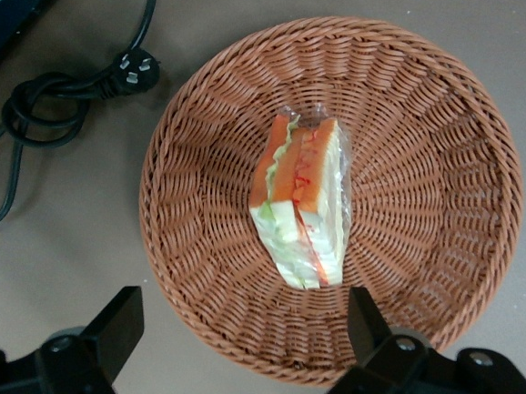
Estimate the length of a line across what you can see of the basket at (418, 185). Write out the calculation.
True size ≈ 29.0 cm
Edge pixels: (148, 254), (510, 138)
Size in the image = sqrt((510 - 148)^2 + (254 - 138)^2) = 380 px
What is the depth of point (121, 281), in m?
0.345
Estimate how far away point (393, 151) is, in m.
0.299
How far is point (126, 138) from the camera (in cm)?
32.3
